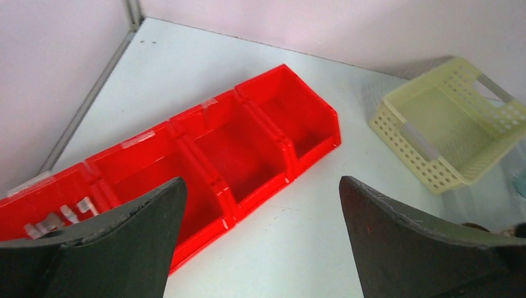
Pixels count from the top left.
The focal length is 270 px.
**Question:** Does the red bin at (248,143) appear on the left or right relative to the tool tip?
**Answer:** left

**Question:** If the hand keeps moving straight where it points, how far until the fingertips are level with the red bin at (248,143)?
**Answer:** 23.8 centimetres

